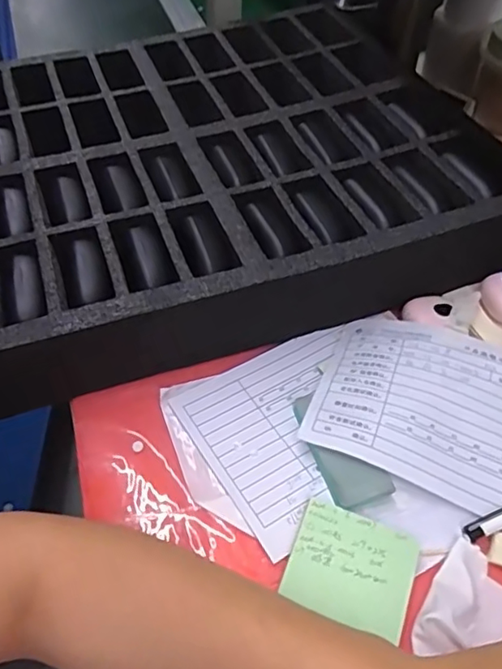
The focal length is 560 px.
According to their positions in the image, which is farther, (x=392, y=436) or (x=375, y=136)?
(x=375, y=136)

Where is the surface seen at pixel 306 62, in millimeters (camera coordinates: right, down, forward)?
(62, -310, 650)

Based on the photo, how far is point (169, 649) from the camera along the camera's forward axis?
290 mm

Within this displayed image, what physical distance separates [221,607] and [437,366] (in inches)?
10.03

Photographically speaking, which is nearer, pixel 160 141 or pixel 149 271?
pixel 149 271

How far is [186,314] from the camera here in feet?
1.360

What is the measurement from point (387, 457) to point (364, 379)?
6.6 centimetres

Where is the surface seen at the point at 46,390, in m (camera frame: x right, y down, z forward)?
(-0.156, 0.043, 0.418)

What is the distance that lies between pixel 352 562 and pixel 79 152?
43.0 cm

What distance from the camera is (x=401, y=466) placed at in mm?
407

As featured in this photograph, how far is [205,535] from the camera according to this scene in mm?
385

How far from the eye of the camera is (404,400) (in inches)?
17.04

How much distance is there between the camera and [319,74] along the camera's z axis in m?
0.632

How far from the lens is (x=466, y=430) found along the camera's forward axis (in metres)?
0.429

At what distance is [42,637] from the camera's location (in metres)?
0.297

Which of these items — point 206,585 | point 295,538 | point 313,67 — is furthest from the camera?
point 313,67

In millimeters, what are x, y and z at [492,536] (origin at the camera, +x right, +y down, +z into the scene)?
(162, 137, 393)

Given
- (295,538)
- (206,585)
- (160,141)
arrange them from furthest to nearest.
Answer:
1. (160,141)
2. (295,538)
3. (206,585)

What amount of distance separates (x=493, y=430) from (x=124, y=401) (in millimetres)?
281

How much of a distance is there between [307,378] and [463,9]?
0.506m

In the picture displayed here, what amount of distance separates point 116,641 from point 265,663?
3.09 inches

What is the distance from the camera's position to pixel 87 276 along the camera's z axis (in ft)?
1.406

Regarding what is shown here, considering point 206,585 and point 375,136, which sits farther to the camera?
point 375,136
